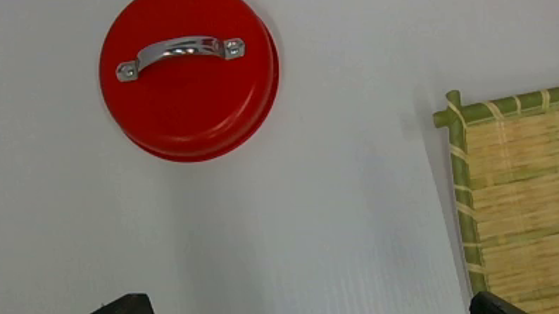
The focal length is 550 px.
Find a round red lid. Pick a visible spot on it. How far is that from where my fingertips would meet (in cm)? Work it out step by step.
Where the fingertips would meet: pixel (306, 307), depth ≈ 14.9 cm
Round red lid: pixel (187, 65), depth ≈ 31.9 cm
Forward = object depth - fingertip depth = 31.9 - 14.9 = 17.0 cm
Right of the fingertips ≈ -6.8 cm
Down from the fingertips ≈ -11.8 cm
Total distance = √(forward² + right² + down²) = √(17.0² + (-6.8)² + (-11.8)²) = 21.8 cm
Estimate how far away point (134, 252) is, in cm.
33.8
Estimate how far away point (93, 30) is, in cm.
35.3
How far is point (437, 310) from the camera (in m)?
0.319
